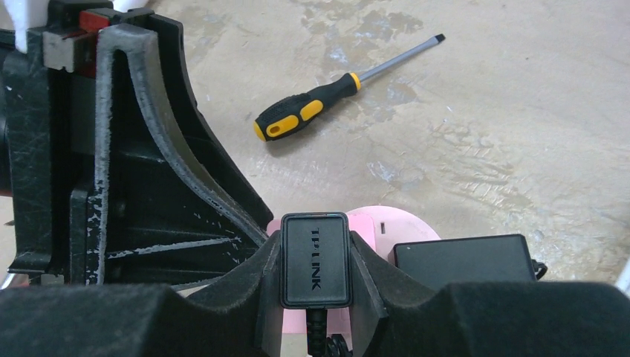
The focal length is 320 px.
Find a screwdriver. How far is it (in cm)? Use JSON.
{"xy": [287, 117], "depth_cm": 27.2}
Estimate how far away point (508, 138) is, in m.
0.264
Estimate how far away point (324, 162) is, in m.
0.283
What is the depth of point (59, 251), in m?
0.113
